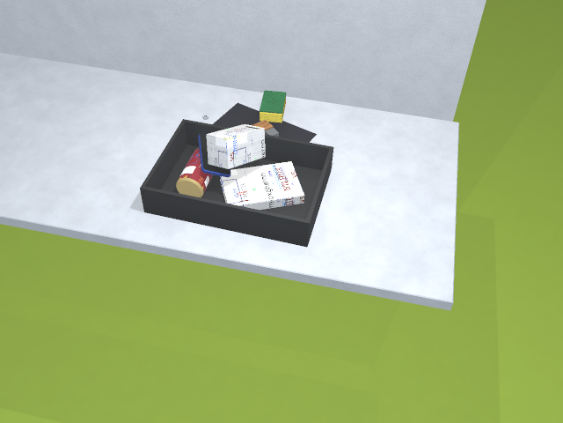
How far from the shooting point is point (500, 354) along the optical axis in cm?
225.7

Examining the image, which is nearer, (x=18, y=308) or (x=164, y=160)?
(x=164, y=160)

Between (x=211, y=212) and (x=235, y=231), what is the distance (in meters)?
0.068

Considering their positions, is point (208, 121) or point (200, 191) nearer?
point (200, 191)

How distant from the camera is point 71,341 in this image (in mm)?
2248

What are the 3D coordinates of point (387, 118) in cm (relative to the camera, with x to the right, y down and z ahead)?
(28.7, -25.2, 167.7)

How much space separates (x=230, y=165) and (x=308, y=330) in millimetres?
1113

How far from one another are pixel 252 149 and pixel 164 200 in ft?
0.750

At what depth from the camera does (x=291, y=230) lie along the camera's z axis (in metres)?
1.318

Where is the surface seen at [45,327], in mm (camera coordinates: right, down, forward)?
(-874, 428, 2287)

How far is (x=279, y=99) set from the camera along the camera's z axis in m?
1.664

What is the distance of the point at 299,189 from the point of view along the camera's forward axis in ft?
4.685

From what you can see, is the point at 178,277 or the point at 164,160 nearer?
the point at 164,160

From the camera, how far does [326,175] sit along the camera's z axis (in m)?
1.440

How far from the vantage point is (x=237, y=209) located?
4.317ft

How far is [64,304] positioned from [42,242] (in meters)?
0.354

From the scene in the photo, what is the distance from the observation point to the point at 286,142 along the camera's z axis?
4.865 ft
